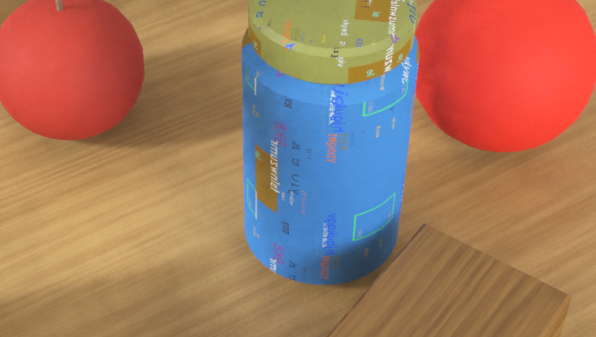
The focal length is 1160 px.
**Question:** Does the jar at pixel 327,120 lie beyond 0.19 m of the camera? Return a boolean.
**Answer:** True

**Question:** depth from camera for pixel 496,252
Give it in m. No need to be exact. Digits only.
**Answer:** 0.46

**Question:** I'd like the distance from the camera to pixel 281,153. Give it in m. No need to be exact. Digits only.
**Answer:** 0.40

